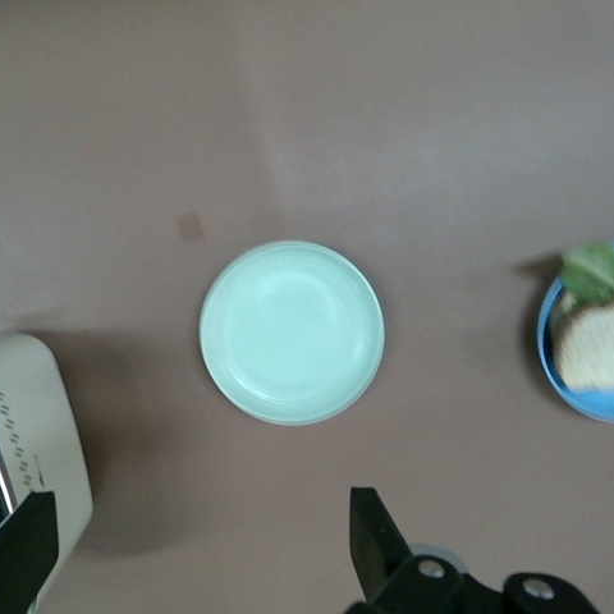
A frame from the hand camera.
The pale green plate at (292, 326) measures 20 centimetres across.
